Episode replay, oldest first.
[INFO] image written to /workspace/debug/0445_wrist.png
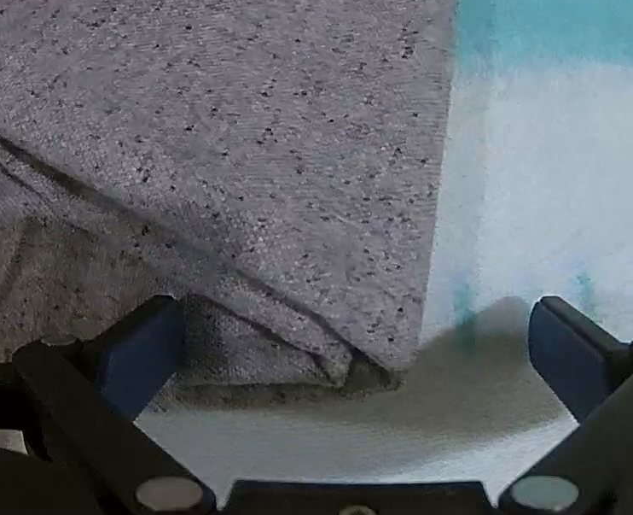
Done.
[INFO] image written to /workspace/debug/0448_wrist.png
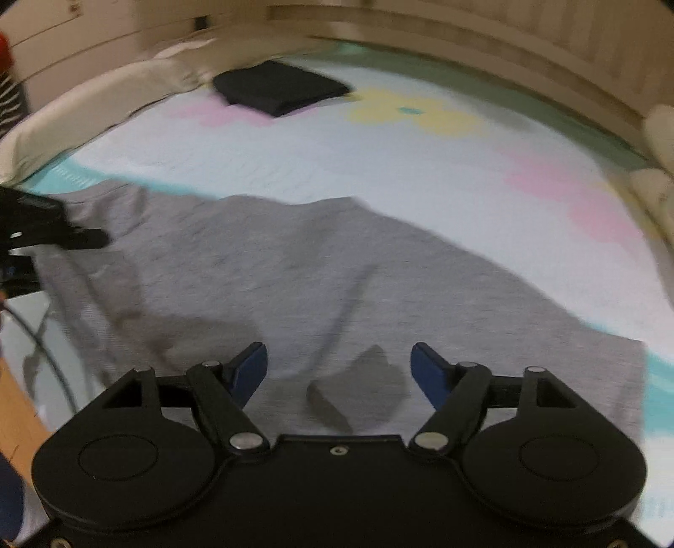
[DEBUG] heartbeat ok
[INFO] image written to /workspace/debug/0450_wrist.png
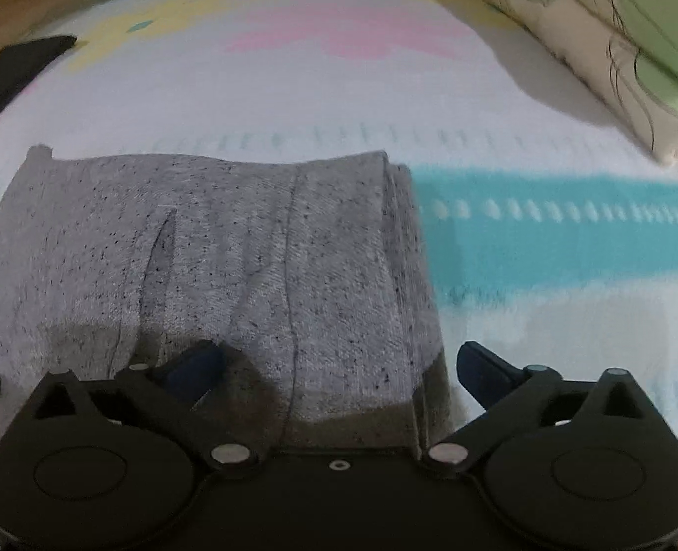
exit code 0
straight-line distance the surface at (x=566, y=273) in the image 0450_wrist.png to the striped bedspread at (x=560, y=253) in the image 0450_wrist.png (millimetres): 14
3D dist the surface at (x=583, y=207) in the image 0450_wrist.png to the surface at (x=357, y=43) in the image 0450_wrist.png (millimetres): 278
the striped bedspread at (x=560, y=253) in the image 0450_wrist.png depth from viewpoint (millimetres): 188
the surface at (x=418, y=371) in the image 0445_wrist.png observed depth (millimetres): 151
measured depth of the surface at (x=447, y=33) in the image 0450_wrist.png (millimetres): 362
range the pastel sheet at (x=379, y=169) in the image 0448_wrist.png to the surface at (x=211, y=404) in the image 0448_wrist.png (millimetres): 340
